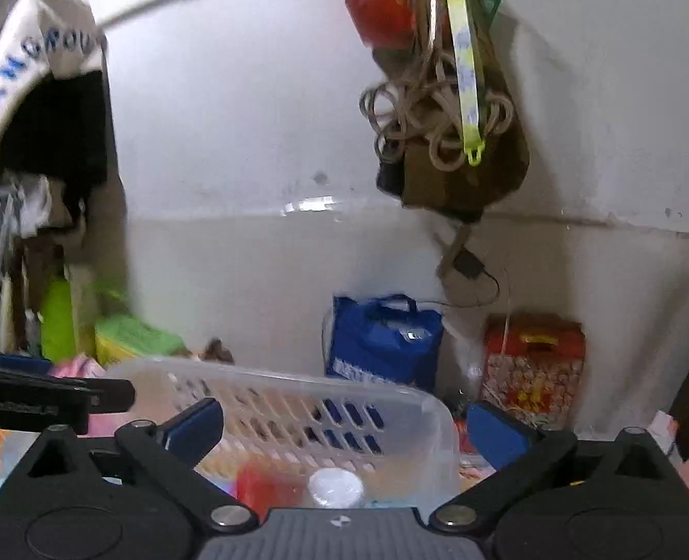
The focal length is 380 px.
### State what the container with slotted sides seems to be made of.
It seems to be made of plastic.

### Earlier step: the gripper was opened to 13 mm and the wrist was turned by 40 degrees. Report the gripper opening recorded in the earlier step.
The gripper was opened to 13 mm.

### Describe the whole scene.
A pale basket with slotted sides stands in front of a black gripper, with a red item and a round white-topped item inside it. Behind it, a blue bag and a red patterned bag or box sit against a whitish wall. A brown bag with looped cord hangs on the wall, and clothes and other clutter are at the left.

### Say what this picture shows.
It shows a gripper in front of a whitish basket in a cluttered room, with bags by the wall behind it.

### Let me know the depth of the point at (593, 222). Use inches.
30 in.

